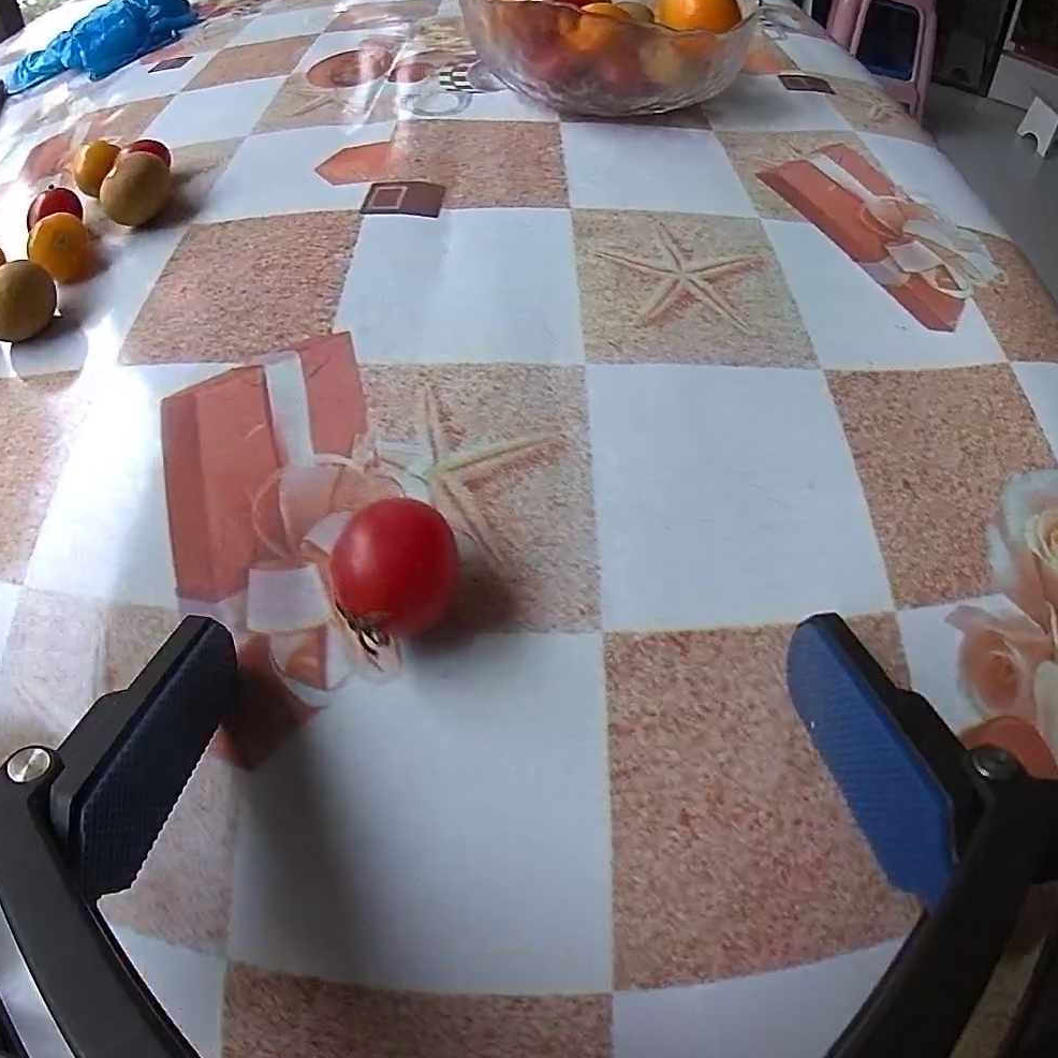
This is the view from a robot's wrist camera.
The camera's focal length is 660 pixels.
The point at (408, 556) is 1.8 cm above the tabletop.
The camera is 11.4 cm above the tabletop.
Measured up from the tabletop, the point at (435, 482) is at 0.0 cm.
